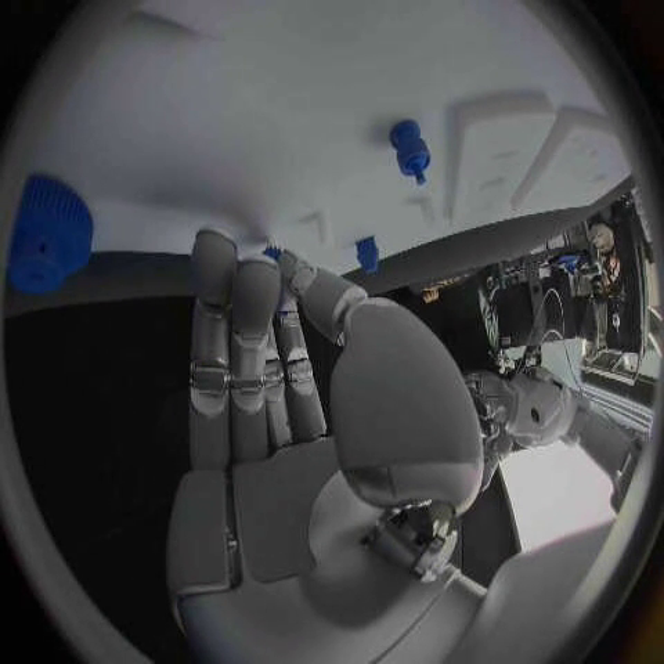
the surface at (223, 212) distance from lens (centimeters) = 8.2
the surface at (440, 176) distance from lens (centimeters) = 8.3
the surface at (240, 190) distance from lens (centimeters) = 7.2
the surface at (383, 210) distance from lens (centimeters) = 11.9
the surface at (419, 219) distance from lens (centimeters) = 13.7
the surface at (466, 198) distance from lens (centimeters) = 10.0
